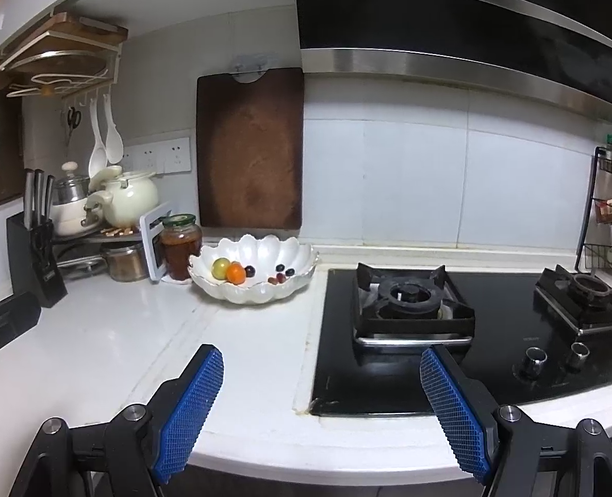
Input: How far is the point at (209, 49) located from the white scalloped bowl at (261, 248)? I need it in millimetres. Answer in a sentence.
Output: The straight-line distance between the point at (209, 49) and the white scalloped bowl at (261, 248) is 545 mm.
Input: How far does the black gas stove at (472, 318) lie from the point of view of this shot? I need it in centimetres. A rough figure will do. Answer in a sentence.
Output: In this image, the depth of the black gas stove at (472, 318) is roughly 46 cm.
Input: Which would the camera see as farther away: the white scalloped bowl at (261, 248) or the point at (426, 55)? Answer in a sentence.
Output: Comparing how far the white scalloped bowl at (261, 248) and the point at (426, 55) are from the camera, the farther is the white scalloped bowl at (261, 248).
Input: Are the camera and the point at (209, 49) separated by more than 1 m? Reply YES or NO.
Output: NO.
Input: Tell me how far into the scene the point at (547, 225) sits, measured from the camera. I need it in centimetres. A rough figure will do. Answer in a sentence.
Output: The point at (547, 225) appears at a camera distance of 72 cm.
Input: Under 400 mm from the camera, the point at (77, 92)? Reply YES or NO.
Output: NO.
